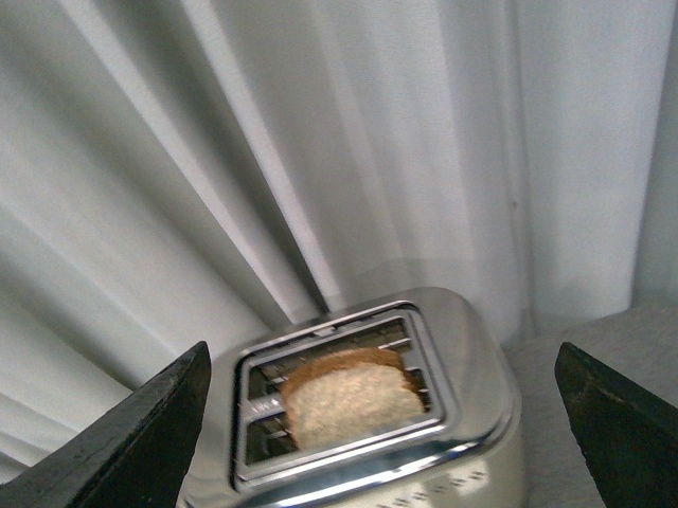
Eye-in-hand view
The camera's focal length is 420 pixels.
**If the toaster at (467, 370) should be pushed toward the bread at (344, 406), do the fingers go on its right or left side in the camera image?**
Right

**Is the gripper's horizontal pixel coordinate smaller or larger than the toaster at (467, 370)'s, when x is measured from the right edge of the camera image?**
Larger

